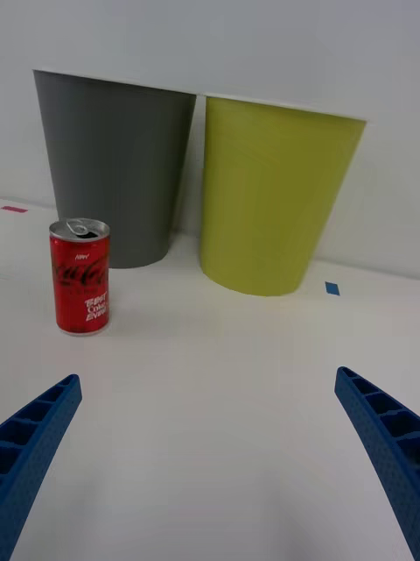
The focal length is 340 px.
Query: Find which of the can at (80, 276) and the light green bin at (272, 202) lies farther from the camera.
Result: It would be the light green bin.
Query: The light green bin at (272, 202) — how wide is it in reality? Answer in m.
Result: Somewhere near 0.163 m.
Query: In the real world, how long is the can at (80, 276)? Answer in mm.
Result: Around 111 mm, longest side.
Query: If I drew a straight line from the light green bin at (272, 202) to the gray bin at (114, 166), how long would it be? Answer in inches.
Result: About 7.5 in apart.
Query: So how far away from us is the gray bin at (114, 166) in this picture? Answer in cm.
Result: Roughly 40.1 cm from the viewpoint.
